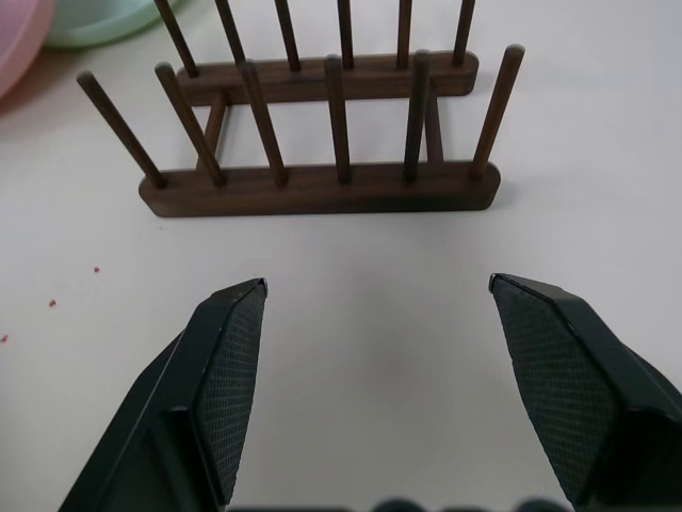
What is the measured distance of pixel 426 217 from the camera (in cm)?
24.1

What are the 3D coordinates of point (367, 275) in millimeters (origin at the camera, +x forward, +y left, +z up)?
(227, -17, -10)

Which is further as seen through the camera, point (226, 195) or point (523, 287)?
point (226, 195)

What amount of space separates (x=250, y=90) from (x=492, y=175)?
0.129 meters

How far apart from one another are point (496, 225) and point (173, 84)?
0.179 metres

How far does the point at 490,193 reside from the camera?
0.221 m

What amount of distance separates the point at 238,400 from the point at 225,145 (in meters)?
0.241

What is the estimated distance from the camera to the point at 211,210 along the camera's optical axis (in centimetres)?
24.8

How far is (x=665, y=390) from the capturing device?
0.061 meters

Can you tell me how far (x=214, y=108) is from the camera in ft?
0.950

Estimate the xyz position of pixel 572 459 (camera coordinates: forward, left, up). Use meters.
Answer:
(0.071, -0.040, -0.034)

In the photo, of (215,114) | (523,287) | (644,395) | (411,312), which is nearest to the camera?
(644,395)

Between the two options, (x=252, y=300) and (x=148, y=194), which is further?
(x=148, y=194)

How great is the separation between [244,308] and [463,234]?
17.4cm

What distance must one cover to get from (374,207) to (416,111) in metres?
0.064

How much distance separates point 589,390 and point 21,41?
0.359 m

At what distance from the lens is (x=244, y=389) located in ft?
0.271

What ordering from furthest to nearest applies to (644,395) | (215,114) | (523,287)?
(215,114), (523,287), (644,395)

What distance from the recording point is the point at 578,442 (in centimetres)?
6.9

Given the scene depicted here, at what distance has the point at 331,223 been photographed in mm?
246

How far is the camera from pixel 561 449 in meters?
0.074

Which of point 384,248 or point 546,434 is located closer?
point 546,434

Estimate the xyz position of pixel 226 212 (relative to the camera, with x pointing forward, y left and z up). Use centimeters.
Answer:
(25.0, 6.5, 2.6)
